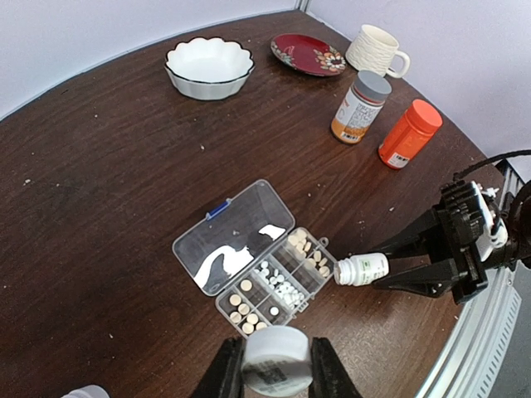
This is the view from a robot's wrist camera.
**Question:** For someone facing the lens head-on, which arm, left or right, could reach the patterned mug without crossing their body?
**Answer:** left

**Question:** A lid slides in horizontally and hides the white round cap @ (277, 362) only after hiding the white bottle @ (358, 269). From which side of the image does it enter: left or right?
**Answer:** right

**Question:** Which direction should a lid resting on the white round cap @ (277, 362) be shifted in the image to cover the orange bottle @ (421, 120) instead, left or right?
**Answer:** right

**Question:** If both were the same real size, which would look smaller in the photo: the white round cap @ (277, 362) or the white bottle @ (358, 269)?
**Answer:** the white bottle

**Question:** Suppose the white round cap @ (277, 362) and the patterned mug were aligned directly in front of the lens, one behind the other. Which would be hidden, the white round cap @ (277, 362) or the patterned mug?
**Answer:** the patterned mug

**Question:** Would pulling the patterned mug to the right bring it closer to the centre of the photo?
**Answer:** no

